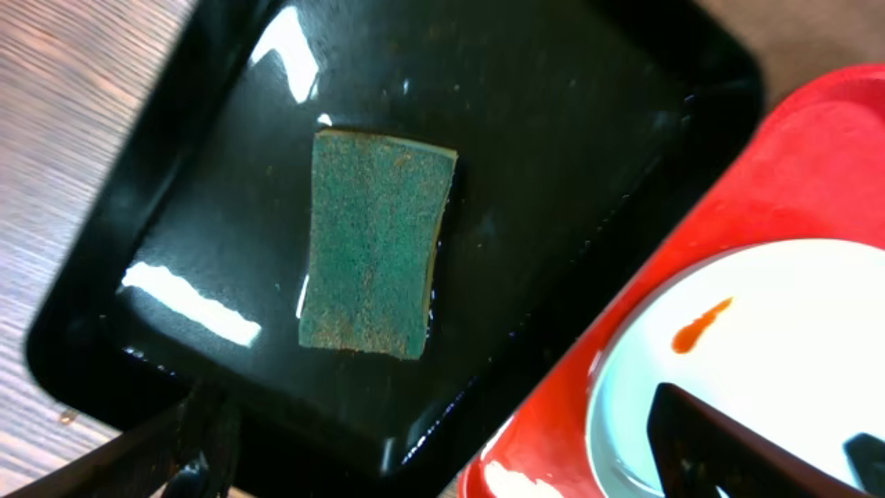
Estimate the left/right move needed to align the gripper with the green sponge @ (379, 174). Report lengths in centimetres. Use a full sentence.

The lateral move that lines the hand up with the green sponge @ (379, 174) is 2.5 cm left.

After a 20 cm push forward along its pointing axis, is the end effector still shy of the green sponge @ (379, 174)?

no

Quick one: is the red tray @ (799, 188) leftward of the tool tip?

no

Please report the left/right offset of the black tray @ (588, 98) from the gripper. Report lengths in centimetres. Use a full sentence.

With respect to the gripper tips, the lateral displacement of the black tray @ (588, 98) is 6.3 cm right.

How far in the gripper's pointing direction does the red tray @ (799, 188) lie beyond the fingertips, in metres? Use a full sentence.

Looking down the gripper's axis, the fingertips are behind the red tray @ (799, 188) by 0.135 m.

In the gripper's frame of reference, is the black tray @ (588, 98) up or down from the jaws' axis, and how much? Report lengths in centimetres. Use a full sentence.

The gripper's vertical error to the black tray @ (588, 98), expressed in its own frame, is 4.5 cm up.

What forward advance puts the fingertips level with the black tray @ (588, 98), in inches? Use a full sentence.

Along where the gripper points, the separation between its tips and the black tray @ (588, 98) is 5.3 in.

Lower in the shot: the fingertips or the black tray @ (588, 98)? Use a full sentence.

In the shot, the fingertips appear lower than the black tray @ (588, 98).

